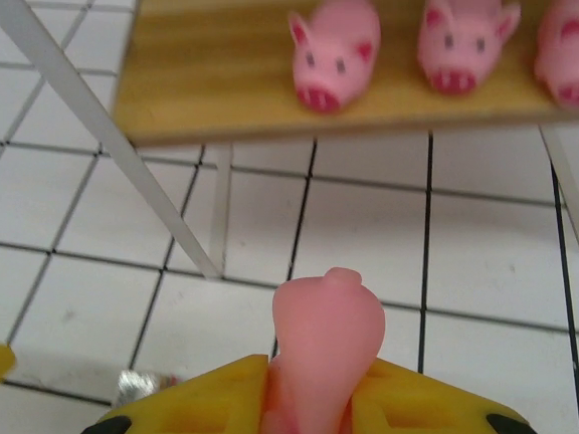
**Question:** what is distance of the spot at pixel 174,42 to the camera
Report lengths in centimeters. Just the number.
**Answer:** 19.2

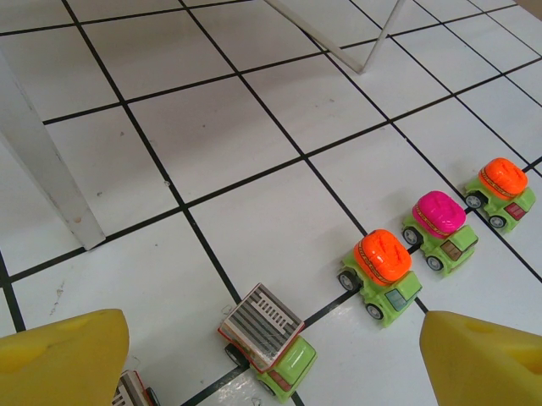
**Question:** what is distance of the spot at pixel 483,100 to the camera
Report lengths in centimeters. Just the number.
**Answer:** 35.0

